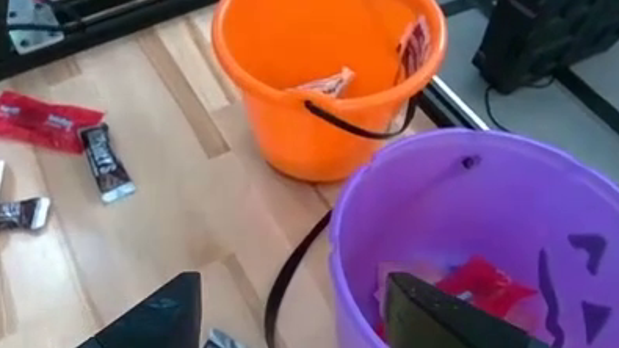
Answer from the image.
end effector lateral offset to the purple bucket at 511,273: 0.176 metres right
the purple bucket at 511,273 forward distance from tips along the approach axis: 0.239 metres
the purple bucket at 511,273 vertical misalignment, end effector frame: 0.117 metres down
